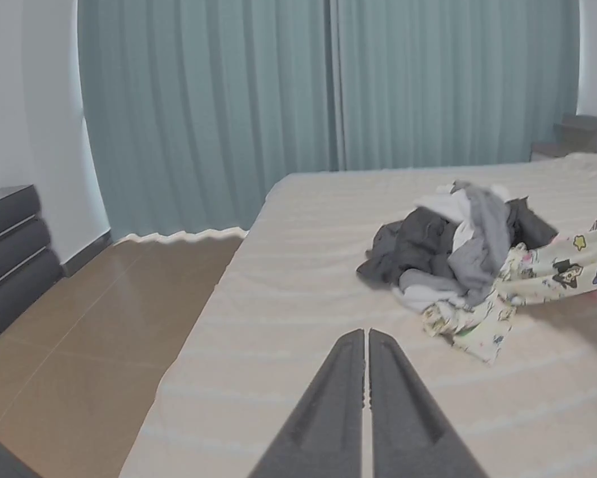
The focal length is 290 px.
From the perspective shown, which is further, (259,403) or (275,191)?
(275,191)

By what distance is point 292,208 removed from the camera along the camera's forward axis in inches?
40.13

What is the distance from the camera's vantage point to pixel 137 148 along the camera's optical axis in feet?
5.543

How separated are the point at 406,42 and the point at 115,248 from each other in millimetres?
2198

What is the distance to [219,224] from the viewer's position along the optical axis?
6.164 feet

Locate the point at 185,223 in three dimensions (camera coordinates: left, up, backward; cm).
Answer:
(73.6, 8.4, -190.1)

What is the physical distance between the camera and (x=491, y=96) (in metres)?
1.327

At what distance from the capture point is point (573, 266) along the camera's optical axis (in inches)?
12.72

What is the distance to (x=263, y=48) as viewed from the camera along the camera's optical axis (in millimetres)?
1353

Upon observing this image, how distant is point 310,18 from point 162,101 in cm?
96.2

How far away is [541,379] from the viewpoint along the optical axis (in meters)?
0.297

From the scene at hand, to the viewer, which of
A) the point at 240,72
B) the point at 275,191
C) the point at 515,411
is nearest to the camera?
the point at 515,411

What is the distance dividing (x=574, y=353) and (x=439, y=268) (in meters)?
0.265

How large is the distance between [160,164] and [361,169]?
1223 mm

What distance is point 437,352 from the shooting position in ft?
1.303

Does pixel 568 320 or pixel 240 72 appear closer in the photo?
pixel 568 320

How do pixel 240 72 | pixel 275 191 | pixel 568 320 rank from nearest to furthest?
pixel 568 320, pixel 275 191, pixel 240 72

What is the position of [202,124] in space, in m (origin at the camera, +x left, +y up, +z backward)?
(0.571, 0.627, -1.589)

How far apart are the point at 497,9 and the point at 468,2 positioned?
0.203 m

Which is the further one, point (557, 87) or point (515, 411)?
point (557, 87)

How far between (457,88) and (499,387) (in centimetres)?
159.4

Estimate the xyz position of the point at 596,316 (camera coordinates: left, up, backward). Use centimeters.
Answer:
(-49.3, -16.6, -34.0)

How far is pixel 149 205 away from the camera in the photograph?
186.0cm
